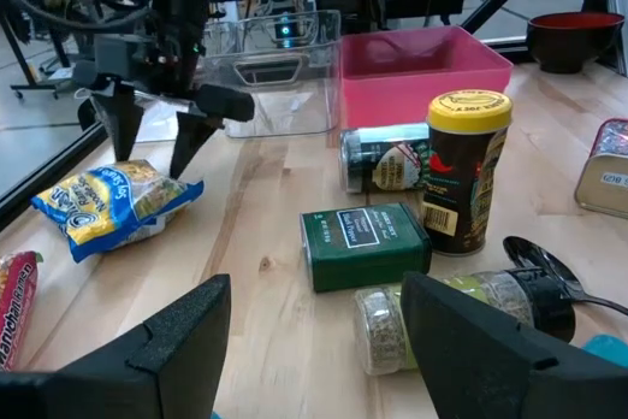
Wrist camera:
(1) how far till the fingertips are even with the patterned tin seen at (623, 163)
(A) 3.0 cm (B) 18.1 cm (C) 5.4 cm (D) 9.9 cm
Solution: B
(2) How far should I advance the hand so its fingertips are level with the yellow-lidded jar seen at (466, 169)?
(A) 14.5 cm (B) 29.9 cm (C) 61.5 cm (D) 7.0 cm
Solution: A
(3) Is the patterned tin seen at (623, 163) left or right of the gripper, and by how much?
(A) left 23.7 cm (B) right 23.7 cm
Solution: B
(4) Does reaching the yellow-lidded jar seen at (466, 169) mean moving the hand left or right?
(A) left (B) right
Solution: B
